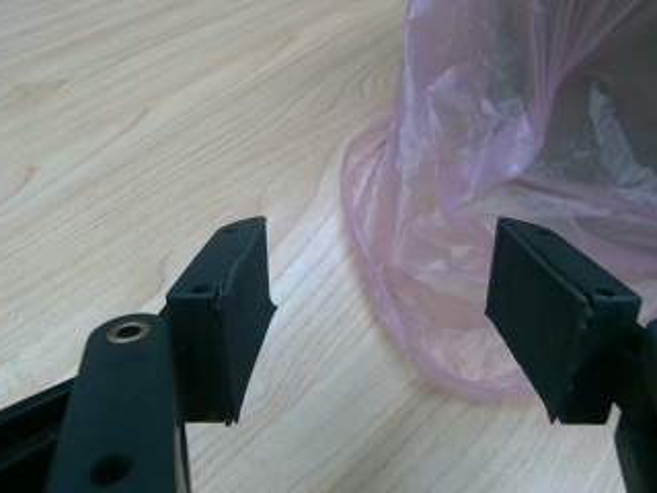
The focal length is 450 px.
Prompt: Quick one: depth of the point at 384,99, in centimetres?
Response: approx. 25.5 centimetres

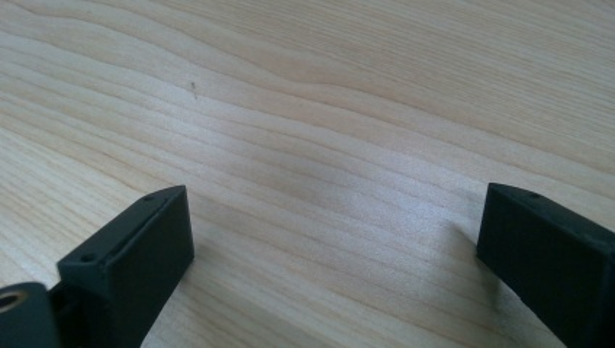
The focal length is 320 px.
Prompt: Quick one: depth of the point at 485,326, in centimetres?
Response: approx. 8.8 centimetres

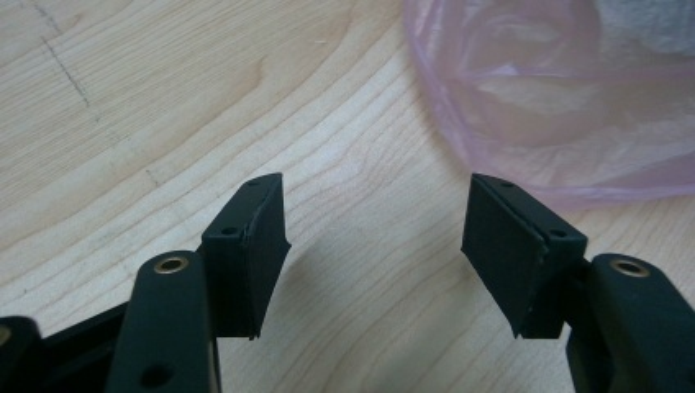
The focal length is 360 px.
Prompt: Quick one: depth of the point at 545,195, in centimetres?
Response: approx. 12.1 centimetres

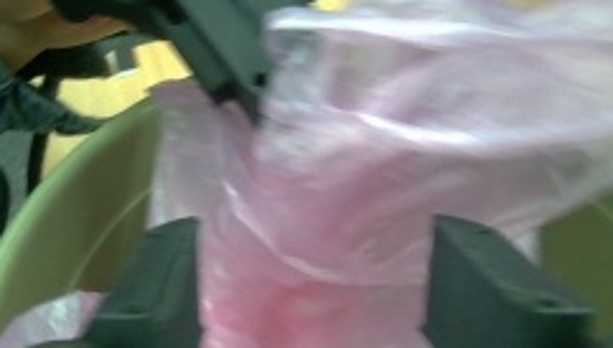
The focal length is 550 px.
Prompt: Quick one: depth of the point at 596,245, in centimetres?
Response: approx. 19.8 centimetres

